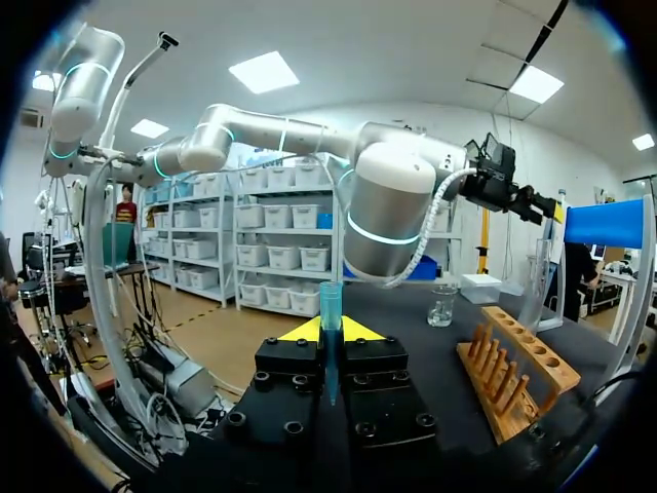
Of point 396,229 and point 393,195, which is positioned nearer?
point 393,195

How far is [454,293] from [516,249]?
98.25 inches

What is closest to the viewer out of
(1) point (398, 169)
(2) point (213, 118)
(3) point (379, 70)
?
(1) point (398, 169)

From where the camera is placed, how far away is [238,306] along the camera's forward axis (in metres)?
2.297

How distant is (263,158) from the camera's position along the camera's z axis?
2.723 meters

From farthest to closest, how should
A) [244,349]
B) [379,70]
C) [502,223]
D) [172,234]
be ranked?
[172,234] > [502,223] > [379,70] > [244,349]

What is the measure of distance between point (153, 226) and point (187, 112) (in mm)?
2006

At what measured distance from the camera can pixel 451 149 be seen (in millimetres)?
270

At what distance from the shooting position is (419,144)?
28.7 cm

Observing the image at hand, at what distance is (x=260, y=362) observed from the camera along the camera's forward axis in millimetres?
76

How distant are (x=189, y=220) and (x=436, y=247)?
10.560 ft

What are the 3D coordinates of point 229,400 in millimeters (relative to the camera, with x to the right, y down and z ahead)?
(-583, 903, 869)

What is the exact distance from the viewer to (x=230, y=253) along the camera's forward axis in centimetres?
256.0

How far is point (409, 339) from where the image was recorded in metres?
0.373

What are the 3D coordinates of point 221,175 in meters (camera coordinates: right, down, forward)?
(-1.335, -0.777, 2.270)

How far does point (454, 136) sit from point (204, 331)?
11.395 feet

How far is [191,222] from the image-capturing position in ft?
8.476

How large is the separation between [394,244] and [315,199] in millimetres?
2288

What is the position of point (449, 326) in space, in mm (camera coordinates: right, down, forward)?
(263, 195, 412)

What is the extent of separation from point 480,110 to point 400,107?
45.23 inches

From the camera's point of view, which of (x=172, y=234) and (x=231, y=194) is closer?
(x=231, y=194)

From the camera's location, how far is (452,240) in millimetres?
2130

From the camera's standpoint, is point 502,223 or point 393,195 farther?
point 502,223
